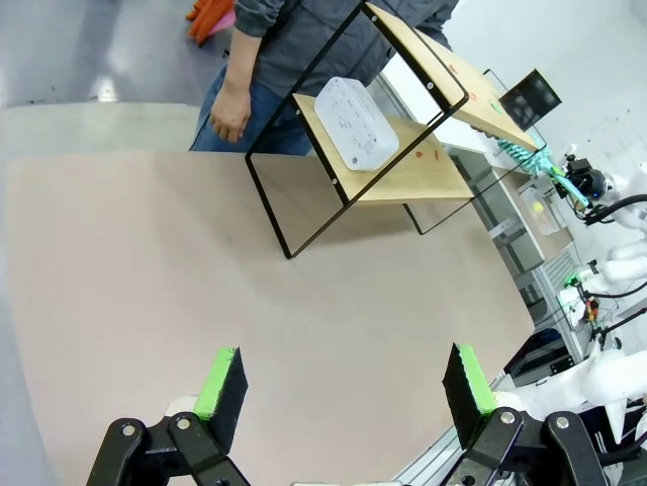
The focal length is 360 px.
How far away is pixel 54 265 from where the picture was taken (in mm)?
363

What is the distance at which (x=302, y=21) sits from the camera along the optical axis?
21.98 inches

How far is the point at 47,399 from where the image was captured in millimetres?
290

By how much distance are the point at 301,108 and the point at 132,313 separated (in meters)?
0.372

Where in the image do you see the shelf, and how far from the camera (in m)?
[414, 168], 0.632 m

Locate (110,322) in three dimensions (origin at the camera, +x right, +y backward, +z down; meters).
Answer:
(-0.265, -0.381, 0.072)

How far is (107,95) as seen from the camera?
1.526 m

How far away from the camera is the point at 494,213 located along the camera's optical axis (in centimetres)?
350.2

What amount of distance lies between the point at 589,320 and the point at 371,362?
2236 millimetres

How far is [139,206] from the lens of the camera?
18.81 inches

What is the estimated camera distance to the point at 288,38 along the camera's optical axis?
1.907ft

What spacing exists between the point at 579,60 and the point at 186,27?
3993 mm

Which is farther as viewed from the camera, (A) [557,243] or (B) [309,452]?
(A) [557,243]

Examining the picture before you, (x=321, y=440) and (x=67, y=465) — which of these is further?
(x=321, y=440)

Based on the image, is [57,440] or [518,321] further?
[518,321]

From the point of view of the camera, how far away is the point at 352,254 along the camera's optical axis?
0.692 meters

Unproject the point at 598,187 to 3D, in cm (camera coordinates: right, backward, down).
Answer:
(64.3, -69.8, -17.8)

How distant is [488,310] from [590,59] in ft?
13.033
